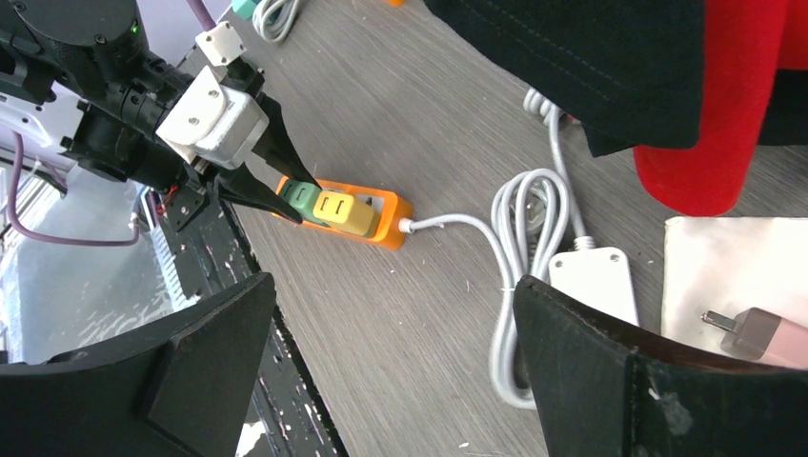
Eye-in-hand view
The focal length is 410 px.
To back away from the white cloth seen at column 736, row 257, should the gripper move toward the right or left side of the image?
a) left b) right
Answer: a
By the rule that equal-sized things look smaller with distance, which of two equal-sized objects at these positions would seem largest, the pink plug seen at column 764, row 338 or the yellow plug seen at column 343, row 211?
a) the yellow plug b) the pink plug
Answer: b
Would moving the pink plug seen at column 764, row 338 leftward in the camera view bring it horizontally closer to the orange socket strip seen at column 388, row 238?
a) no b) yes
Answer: b
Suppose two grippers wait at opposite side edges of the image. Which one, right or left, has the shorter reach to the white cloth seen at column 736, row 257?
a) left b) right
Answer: b
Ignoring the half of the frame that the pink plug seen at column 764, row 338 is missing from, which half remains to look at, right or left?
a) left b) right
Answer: b
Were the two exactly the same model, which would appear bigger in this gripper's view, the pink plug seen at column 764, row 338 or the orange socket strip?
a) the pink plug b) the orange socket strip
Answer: a
